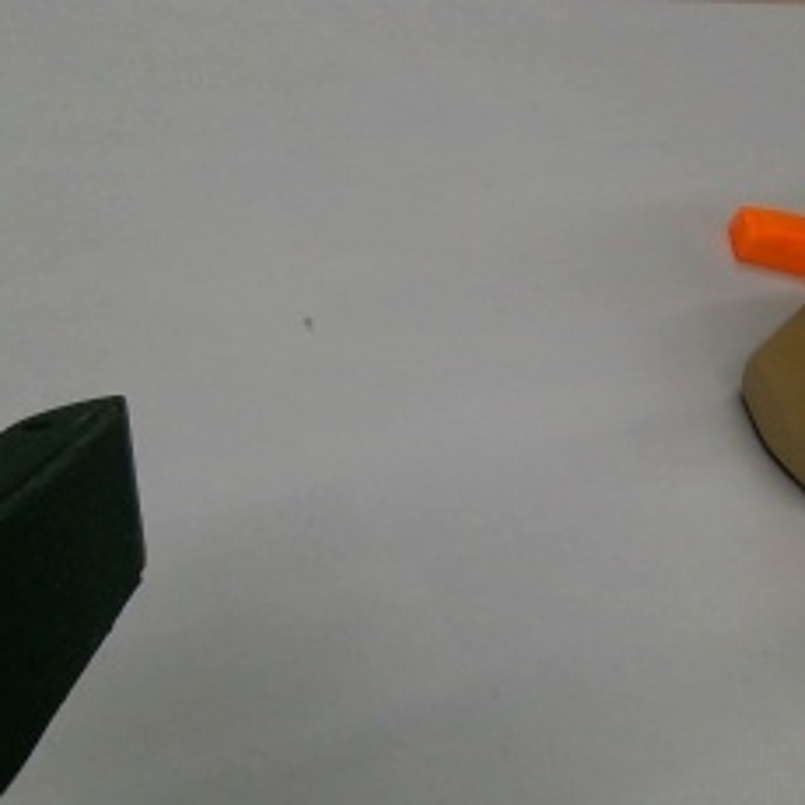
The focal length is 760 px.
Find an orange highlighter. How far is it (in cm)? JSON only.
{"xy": [785, 243], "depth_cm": 30.2}
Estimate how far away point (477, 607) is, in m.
0.190
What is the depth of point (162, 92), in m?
0.291
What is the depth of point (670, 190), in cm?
32.9
